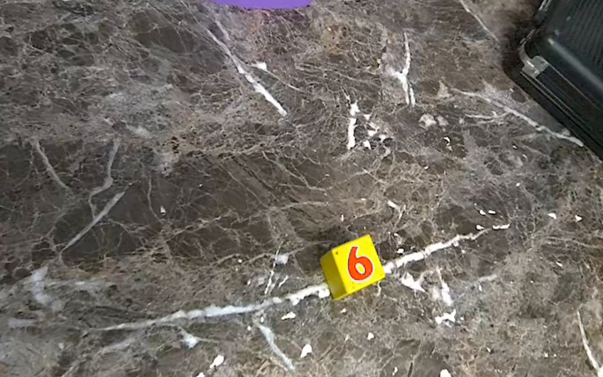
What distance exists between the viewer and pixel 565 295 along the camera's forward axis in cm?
36.4

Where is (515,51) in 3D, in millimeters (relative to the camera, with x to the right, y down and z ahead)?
(209, -125, 433)

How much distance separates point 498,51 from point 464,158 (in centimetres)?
12.3

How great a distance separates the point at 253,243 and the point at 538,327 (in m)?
0.224

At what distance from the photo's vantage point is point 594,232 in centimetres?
39.3

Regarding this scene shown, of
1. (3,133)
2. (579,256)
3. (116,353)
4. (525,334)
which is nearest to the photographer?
(116,353)

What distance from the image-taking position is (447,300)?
33.6 centimetres

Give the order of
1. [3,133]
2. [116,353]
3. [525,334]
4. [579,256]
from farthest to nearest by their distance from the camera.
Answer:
1. [579,256]
2. [525,334]
3. [3,133]
4. [116,353]

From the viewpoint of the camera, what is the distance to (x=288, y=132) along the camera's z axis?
345 millimetres

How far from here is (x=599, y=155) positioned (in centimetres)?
41.8

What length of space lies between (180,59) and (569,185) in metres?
0.339

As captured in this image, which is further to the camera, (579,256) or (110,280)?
(579,256)

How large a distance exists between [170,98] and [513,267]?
27.9 centimetres

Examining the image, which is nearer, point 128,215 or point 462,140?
point 128,215

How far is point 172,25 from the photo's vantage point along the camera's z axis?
1.153ft

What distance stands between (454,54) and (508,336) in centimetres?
22.8

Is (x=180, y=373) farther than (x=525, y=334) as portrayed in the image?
No

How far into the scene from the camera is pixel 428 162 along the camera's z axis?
0.367 m

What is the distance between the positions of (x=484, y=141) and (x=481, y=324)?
0.467 ft

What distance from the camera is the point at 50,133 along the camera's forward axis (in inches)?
12.15

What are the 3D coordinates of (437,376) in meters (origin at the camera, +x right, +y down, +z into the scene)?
(0.093, 0.118, 0.317)

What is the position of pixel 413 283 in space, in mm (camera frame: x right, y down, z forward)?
(81, 62, 333)

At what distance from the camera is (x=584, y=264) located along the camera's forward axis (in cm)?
37.9
